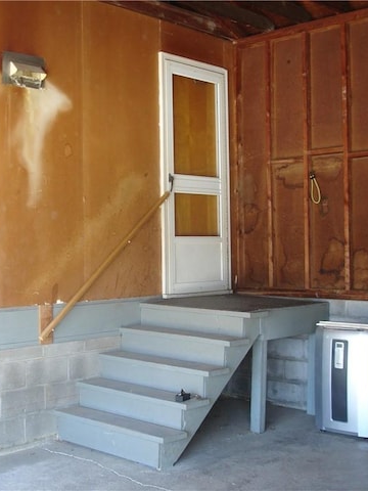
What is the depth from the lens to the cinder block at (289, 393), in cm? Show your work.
Opposite edges: (267, 395), (306, 395)
Real span across the view ≈ 37.9 cm
Span in pixels = 306 - 267 = 39 px
Focal length ≈ 620 px
Depth = focal length * real span / span in pixels = 620 * 37.9 / 39 = 602.5 cm
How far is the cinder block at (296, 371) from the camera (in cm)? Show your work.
Opposite edges: (282, 367), (307, 367)
Real span across the view ≈ 24.4 cm
Span in pixels = 307 - 282 = 25 px
Depth = focal length * real span / span in pixels = 620 * 24.4 / 25 = 605.1 cm
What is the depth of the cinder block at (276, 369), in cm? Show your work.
Opposite edges: (275, 357), (275, 378)
Real span across the view ≈ 20.3 cm
Span in pixels = 378 - 357 = 21 px
Depth = focal length * real span / span in pixels = 620 * 20.3 / 21 = 599.3 cm
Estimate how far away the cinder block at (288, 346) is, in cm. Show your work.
Opposite edges: (268, 346), (307, 348)
Real span across the view ≈ 38.1 cm
Span in pixels = sqrt((307 - 268)^2 + (348 - 346)^2) = 39 px
Depth = focal length * real span / span in pixels = 620 * 38.1 / 39 = 605.7 cm
